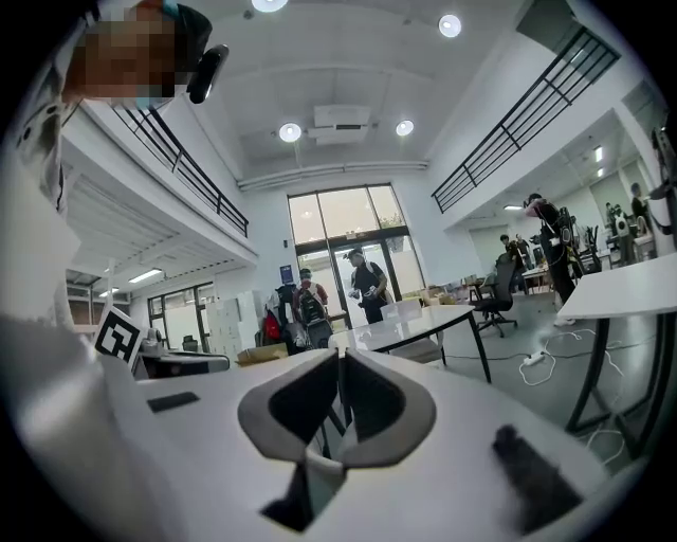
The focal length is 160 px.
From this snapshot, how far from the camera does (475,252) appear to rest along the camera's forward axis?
463.8cm

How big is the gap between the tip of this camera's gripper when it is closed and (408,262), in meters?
5.030

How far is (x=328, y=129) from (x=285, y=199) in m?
2.310

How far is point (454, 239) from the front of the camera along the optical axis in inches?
182.16

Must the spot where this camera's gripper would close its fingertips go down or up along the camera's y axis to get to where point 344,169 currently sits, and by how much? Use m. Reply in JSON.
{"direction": "up", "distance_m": 3.138}

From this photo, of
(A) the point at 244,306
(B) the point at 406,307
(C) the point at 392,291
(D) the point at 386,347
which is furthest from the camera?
(C) the point at 392,291

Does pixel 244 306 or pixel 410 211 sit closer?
pixel 244 306

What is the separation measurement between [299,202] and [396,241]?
3253mm

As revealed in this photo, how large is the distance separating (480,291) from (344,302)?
314.5 centimetres

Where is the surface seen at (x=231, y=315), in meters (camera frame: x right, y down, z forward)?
(-2.631, 1.071, 3.296)

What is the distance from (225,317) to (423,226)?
19.888 feet

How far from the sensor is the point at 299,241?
14.683 feet

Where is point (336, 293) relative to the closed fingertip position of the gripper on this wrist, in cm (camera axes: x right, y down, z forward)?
(-12.5, 57.1, 424.0)

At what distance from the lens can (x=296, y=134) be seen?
309.7 centimetres

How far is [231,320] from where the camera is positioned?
3.280 meters

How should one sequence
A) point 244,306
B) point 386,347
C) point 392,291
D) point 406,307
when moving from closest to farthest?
point 386,347 < point 406,307 < point 244,306 < point 392,291

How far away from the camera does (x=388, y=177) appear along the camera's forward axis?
4.896 m

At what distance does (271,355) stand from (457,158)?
6748mm

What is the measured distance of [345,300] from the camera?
14.208 feet

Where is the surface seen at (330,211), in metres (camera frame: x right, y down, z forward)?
(-0.346, -1.855, 4.775)

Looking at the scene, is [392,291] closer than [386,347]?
No

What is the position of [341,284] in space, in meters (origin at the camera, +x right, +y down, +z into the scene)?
(-0.016, 0.366, 4.397)

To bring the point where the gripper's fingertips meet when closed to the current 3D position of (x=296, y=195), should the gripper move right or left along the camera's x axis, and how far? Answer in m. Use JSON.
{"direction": "left", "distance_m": 1.445}

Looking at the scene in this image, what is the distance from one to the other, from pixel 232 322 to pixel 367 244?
4.161m

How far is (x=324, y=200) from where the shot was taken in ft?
15.838

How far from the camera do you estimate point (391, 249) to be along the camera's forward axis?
471.3cm

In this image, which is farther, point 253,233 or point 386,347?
point 253,233
